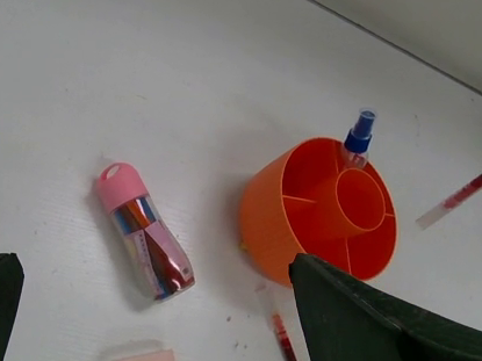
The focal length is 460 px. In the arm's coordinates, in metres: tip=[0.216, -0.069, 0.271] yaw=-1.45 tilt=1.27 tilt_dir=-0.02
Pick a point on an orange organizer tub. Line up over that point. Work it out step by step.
Orange organizer tub: pixel (303, 206)
Spot straight below the gripper: (38, 334)
Gap right in the image ~ 0.223 m
Gap up in the image ~ 0.118 m
Image right, in the arm's axes = (cos(yaw), sin(yaw)) = (cos(-1.45), sin(-1.45)) = (0.121, -0.993)
Image up, in the arm's axes = (-sin(yaw), cos(yaw)) = (0.993, 0.121)
Move = gap right * image right + gap up * image up = 0.223 * (0.121, -0.993) + 0.118 * (0.993, 0.121) = (0.144, -0.207) m
Goal = tip + move = (0.216, -0.069) + (0.144, -0.207) = (0.360, -0.276) m
Length of the move = sqrt(0.144**2 + (-0.207)**2) = 0.252 m
Already lined up (within 0.02 m)? 0.252 >= 0.02, so no
